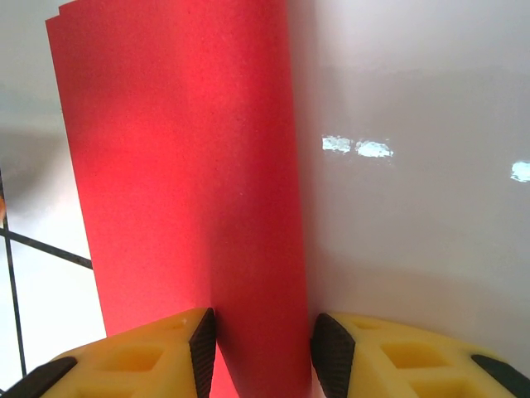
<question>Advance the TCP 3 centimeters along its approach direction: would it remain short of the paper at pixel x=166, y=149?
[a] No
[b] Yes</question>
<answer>[a]</answer>
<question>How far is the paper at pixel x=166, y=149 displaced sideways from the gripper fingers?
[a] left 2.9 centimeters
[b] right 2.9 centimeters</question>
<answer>[a]</answer>
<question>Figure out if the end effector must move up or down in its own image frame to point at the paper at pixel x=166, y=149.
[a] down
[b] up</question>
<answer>[b]</answer>
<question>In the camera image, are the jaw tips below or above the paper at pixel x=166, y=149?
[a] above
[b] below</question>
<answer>[b]</answer>
